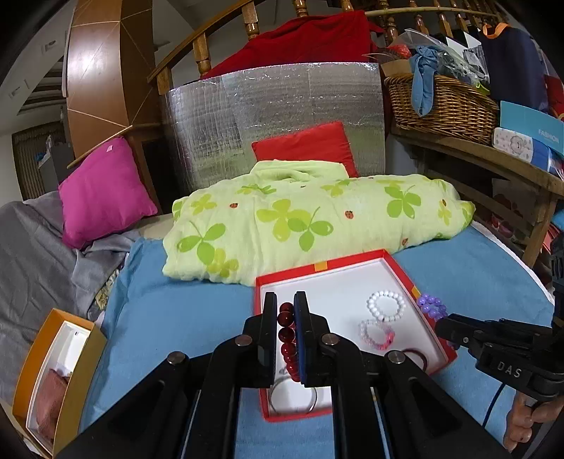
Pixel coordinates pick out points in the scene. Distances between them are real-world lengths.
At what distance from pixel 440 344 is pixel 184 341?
422mm

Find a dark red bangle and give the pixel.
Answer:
(418,354)

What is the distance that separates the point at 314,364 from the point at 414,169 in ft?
4.033

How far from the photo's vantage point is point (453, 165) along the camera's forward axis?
764mm

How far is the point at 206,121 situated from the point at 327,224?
2.482 feet

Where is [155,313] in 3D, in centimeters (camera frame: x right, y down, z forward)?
(-27.4, 15.3, 39.6)

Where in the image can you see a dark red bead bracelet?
(287, 339)

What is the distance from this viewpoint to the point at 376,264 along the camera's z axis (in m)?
0.409

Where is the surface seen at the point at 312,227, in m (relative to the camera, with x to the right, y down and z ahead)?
(0.061, -0.029, 0.428)

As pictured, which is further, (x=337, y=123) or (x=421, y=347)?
(x=337, y=123)

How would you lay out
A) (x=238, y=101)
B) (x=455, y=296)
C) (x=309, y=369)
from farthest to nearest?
1. (x=238, y=101)
2. (x=455, y=296)
3. (x=309, y=369)

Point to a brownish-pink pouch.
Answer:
[49, 403]

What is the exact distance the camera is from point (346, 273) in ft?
1.324

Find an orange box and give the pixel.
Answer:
(83, 371)

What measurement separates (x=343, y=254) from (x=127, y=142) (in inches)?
33.54

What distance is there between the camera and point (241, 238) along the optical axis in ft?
1.394

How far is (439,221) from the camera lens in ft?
1.356

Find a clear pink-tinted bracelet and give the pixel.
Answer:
(375,334)

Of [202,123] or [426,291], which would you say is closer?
[426,291]

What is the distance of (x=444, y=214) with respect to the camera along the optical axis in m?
0.419

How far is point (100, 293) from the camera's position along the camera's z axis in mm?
418

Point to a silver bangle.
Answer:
[293, 399]

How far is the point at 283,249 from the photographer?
42.7 cm
